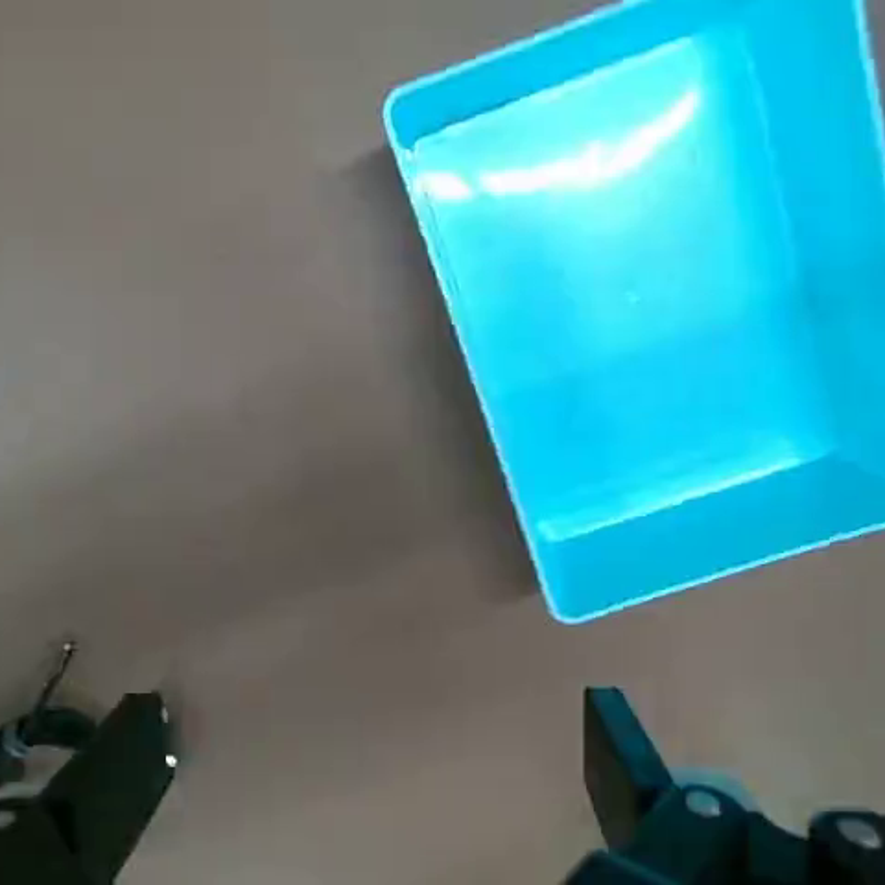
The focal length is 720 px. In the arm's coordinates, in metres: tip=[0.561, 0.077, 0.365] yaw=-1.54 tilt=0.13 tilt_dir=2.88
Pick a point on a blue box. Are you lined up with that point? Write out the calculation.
Blue box: at (651, 188)
Spot straight below the gripper: (427, 405)
Offset right in the image ≈ 0.145 m
Offset up in the image ≈ 0.143 m
Image right, in the arm's axes = (cos(yaw), sin(yaw)) = (cos(-1.54), sin(-1.54)) = (0.031, -1.000)
Image up, in the arm's axes = (-sin(yaw), cos(yaw)) = (1.000, 0.031)
Move = offset right × image right + offset up × image up = 0.145 × (0.031, -1.000) + 0.143 × (1.000, 0.031) = (0.147, -0.141) m
Target = tip + move = (0.561, 0.077) + (0.147, -0.141) = (0.708, -0.064) m
Length of the move = √(0.147² + (-0.141)²) = 0.204 m
Lined up (within 0.02 m)? 0.204 ≥ 0.02, so no
